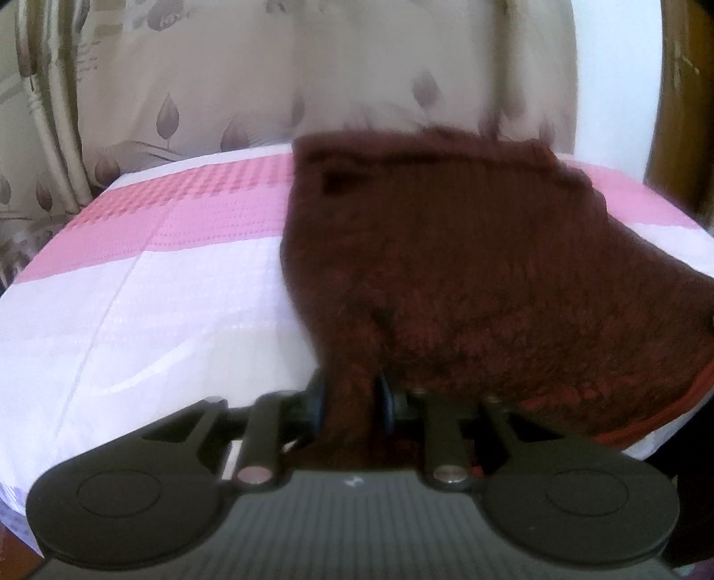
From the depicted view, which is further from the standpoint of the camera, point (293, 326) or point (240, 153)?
point (240, 153)

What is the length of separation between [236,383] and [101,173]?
632 mm

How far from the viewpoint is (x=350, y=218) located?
0.867ft

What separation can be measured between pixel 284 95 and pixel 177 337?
1.673 feet

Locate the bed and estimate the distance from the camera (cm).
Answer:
[156, 312], 22.3 cm

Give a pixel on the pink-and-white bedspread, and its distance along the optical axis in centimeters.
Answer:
(156,290), 24.4 centimeters

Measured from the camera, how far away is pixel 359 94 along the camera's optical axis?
547 mm

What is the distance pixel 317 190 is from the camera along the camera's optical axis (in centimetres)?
31.7

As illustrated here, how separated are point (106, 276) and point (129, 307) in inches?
3.01

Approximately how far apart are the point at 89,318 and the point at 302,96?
51.3 centimetres

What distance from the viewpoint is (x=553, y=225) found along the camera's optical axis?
25.6cm

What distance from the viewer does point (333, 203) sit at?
0.291m

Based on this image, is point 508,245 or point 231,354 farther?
point 508,245

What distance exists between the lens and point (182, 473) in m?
0.053

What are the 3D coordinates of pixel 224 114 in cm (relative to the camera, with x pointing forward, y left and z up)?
(53.1, 24.9, 34.5)

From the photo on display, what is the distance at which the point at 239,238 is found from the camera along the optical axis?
0.994ft

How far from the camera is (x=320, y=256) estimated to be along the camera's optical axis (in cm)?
22.0

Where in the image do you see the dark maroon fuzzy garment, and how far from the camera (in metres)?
[468,267], 0.207 metres

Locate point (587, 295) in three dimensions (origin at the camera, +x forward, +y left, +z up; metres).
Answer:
(0.186, -0.156, 0.001)

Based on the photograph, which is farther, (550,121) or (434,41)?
(550,121)
